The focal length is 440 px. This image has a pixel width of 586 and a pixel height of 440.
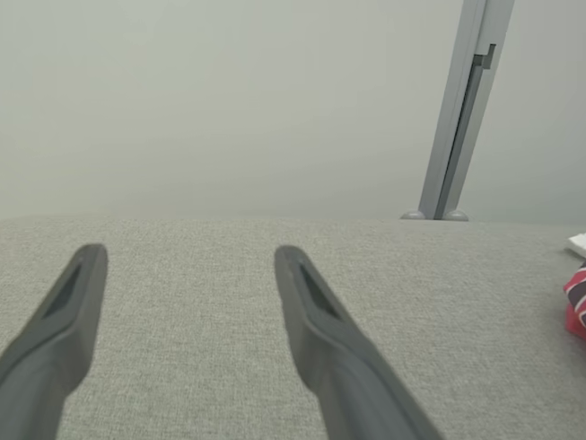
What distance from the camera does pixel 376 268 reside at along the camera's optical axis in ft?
1.212

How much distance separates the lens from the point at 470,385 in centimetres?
26.1

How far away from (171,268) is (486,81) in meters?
0.565

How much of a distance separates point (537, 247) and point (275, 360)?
0.281 meters

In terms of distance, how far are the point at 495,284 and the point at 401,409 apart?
0.320 meters

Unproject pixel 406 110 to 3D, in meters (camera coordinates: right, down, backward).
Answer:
(0.166, -0.163, -0.705)

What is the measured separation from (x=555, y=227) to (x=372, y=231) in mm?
184

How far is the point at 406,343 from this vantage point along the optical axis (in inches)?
11.34

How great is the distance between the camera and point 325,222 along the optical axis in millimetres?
454

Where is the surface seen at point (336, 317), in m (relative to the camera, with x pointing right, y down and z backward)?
(0.008, 0.018, -0.084)

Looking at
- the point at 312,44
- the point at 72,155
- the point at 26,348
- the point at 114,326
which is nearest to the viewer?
the point at 26,348

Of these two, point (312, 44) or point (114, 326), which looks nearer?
point (114, 326)

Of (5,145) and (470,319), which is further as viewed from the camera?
(5,145)

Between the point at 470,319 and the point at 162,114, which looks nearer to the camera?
the point at 470,319

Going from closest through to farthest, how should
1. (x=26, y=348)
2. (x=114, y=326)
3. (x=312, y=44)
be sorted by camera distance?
(x=26, y=348) → (x=114, y=326) → (x=312, y=44)

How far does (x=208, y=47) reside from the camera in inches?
25.31

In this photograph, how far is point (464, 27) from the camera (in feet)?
2.166

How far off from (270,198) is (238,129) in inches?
5.18

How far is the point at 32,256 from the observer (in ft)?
1.163

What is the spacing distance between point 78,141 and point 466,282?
619mm

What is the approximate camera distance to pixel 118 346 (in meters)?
0.260

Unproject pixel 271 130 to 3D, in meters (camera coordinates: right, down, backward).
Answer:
(-0.035, -0.140, -0.704)

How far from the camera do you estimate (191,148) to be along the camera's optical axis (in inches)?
28.01
